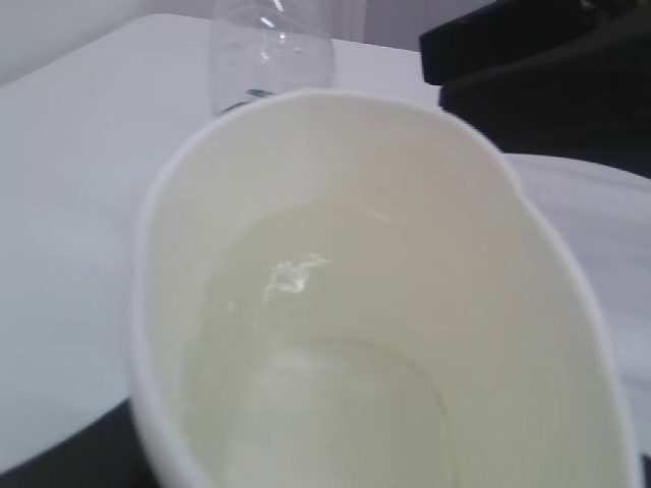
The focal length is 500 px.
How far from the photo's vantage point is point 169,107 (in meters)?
0.417

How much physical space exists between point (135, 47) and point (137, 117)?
0.507 feet

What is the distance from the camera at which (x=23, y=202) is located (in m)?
0.310

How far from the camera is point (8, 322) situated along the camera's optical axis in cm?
23.9

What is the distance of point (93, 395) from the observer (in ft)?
0.696

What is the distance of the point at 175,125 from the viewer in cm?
39.3

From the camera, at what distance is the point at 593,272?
278 mm

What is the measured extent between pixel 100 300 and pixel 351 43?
1.341ft

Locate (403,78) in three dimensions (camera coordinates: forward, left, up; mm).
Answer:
(483, -75, 143)

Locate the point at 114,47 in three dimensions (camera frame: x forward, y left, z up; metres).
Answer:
(0.511, 0.214, 0.183)

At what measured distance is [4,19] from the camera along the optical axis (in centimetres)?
41.9

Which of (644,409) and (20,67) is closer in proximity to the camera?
(644,409)

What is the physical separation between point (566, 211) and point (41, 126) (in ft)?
1.242

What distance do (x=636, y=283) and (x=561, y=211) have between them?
0.215ft

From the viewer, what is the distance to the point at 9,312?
0.244 meters

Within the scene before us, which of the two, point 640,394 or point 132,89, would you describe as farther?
point 132,89

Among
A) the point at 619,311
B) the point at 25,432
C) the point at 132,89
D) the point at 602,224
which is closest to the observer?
the point at 25,432

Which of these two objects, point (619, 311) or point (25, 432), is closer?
point (25, 432)

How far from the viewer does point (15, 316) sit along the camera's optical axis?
24.3cm

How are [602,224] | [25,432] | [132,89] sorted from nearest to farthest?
[25,432], [602,224], [132,89]

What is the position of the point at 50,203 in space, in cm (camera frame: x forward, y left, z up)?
(31.0, 16.9, 1.5)

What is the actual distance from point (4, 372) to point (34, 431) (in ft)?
0.117

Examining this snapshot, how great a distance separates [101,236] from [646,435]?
284 mm
